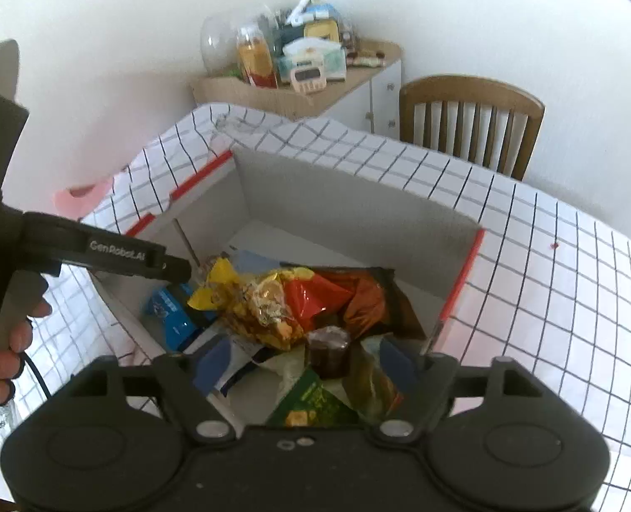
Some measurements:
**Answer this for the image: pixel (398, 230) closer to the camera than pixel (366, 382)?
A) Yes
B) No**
B

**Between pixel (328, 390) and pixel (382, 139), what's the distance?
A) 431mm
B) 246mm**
A

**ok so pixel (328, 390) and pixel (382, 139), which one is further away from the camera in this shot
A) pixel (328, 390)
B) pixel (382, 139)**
B

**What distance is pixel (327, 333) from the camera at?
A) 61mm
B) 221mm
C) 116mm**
B

